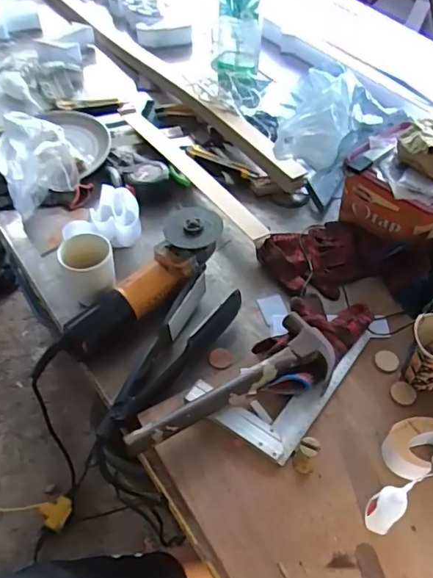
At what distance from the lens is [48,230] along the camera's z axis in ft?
2.907

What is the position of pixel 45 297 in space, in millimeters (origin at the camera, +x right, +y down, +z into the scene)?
(-257, 15, 766)

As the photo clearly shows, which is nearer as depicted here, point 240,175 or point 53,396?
point 240,175

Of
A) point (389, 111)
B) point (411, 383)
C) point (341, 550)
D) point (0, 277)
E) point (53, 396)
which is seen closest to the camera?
point (341, 550)

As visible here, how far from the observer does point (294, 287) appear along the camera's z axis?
2.565ft

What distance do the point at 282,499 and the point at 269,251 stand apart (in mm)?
400

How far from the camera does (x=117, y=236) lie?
2.578ft

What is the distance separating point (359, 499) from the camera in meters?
0.554

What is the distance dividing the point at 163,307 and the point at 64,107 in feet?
1.966

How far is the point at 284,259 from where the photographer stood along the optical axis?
80.9cm

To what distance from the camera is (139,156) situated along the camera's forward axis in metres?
0.975

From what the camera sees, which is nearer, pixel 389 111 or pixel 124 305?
pixel 124 305

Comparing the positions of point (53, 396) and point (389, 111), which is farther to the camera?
point (53, 396)

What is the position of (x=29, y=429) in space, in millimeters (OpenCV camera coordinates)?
(-520, 395, 1388)

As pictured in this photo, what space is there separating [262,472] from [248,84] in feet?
2.840

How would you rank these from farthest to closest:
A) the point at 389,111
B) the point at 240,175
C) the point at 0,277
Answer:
1. the point at 0,277
2. the point at 240,175
3. the point at 389,111

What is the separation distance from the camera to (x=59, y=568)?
567 mm

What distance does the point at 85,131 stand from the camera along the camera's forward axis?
0.981 metres

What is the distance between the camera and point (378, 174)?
2.652ft

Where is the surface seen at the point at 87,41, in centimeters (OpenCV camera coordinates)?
(-29.8, -57.1, 124.3)

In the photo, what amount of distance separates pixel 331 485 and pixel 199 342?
25.3 centimetres

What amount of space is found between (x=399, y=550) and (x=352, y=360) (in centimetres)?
25.1

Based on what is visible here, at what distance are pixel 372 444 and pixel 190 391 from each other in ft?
0.784
